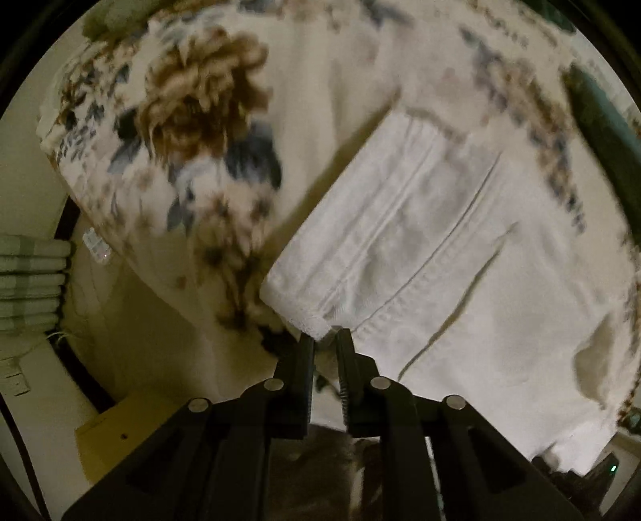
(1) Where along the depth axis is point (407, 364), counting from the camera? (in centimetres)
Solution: ~12.7 cm.
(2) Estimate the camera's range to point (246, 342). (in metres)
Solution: ~0.127 m.
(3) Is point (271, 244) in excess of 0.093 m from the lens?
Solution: Yes.
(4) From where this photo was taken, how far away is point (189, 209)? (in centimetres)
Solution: ~11.4 cm.
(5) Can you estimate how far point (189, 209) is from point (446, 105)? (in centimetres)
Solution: ~15.5 cm.
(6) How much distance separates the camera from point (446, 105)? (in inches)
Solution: ~4.1 in.
